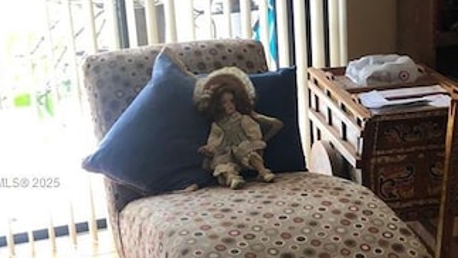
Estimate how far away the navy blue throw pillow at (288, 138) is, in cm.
339.1
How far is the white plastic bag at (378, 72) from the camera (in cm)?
366.6
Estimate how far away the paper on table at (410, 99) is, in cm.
346.3
